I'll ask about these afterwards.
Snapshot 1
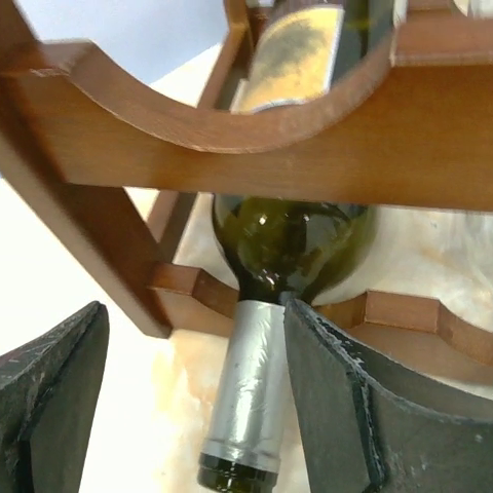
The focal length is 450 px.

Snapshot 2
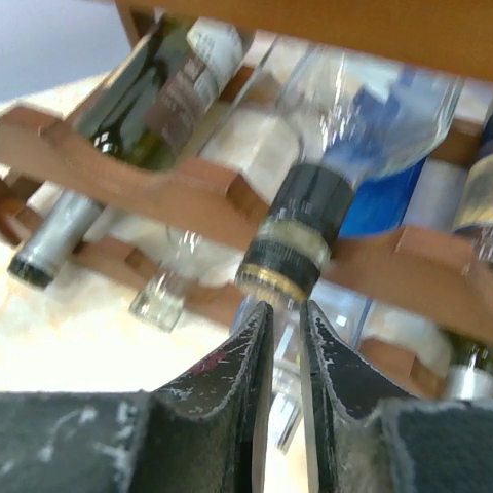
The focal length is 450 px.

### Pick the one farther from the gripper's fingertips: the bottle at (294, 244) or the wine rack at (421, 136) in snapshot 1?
the wine rack

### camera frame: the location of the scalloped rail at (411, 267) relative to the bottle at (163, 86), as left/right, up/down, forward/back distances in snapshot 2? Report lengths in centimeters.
right 14.4 centimetres, down 13.0 centimetres, back 17.3 centimetres

